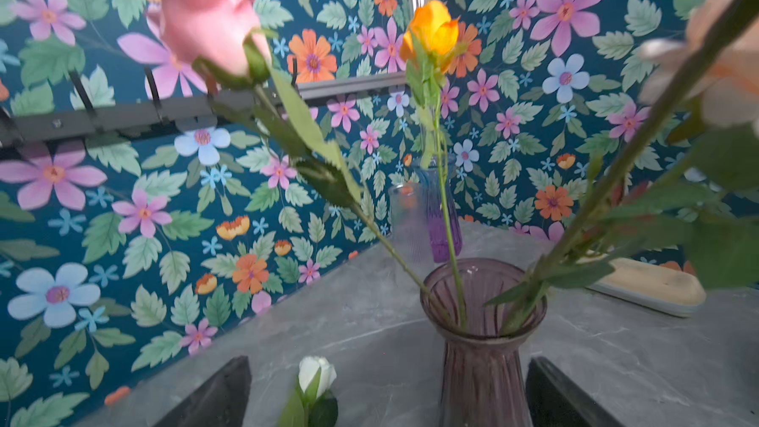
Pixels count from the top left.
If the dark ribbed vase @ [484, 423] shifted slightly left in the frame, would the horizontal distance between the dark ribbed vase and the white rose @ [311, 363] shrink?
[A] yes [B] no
[A] yes
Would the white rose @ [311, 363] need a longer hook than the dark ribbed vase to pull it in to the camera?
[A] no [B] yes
[B] yes
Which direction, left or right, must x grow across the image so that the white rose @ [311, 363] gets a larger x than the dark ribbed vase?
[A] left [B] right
[A] left
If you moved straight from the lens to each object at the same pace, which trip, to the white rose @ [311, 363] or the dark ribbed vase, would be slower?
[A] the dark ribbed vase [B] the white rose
[B] the white rose
